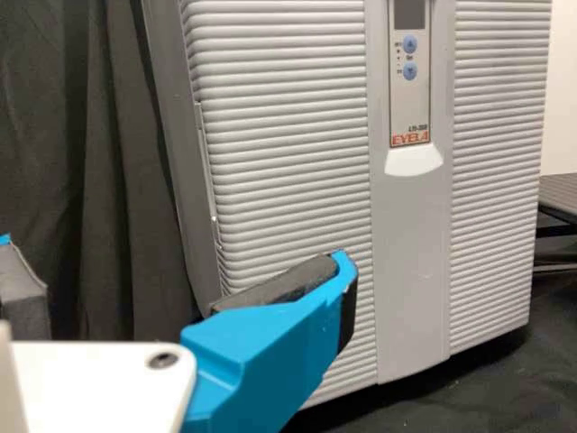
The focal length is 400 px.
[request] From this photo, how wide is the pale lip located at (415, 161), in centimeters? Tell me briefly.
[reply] The pale lip located at (415, 161) is roughly 2.2 cm across.
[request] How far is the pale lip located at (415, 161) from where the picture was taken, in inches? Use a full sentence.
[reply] Seen from the camera, the pale lip located at (415, 161) lies at a depth of 12.1 in.
